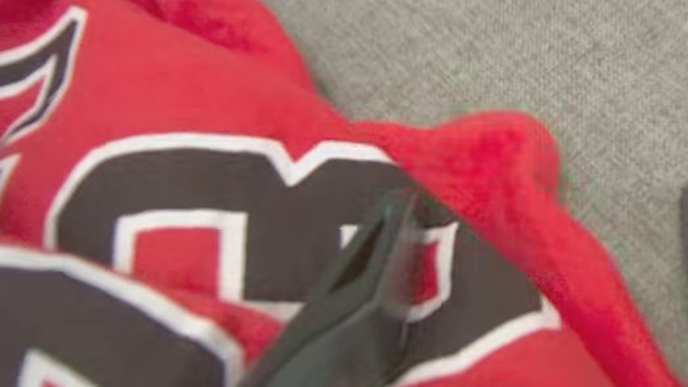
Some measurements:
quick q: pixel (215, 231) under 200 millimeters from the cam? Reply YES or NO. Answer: YES
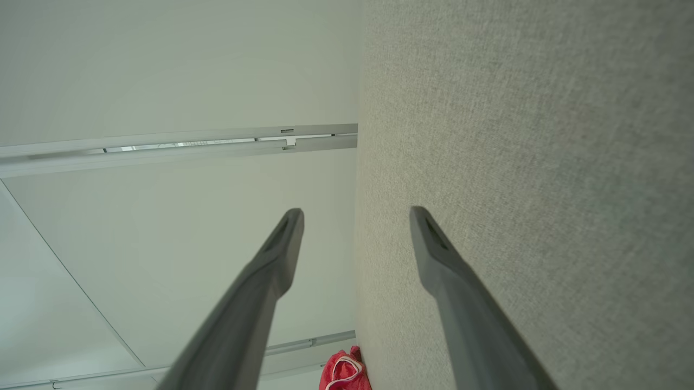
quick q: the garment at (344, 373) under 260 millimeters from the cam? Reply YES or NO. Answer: NO
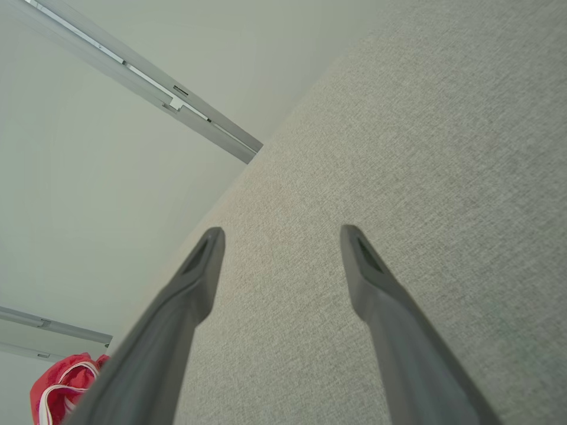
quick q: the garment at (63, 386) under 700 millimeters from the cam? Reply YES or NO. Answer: YES
